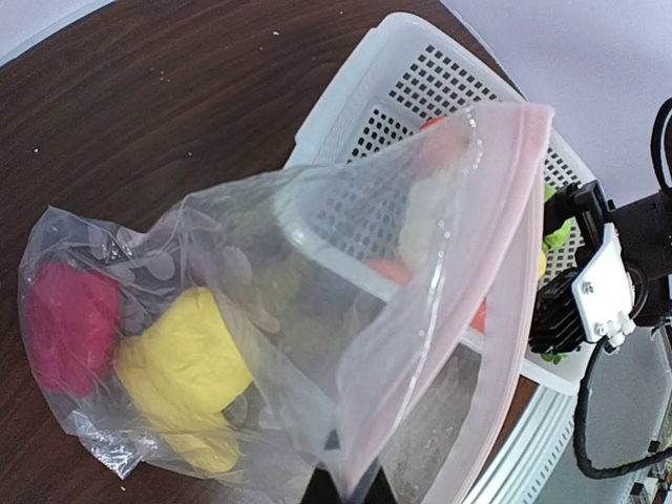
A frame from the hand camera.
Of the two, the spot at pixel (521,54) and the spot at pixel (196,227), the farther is the spot at pixel (521,54).
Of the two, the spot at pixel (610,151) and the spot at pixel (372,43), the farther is the spot at pixel (610,151).
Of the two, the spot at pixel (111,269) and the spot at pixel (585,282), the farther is the spot at pixel (111,269).
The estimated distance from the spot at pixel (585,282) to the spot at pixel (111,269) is 33 cm.
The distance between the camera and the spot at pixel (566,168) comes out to 35 cm.
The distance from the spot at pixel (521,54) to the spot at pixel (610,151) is 24 cm.
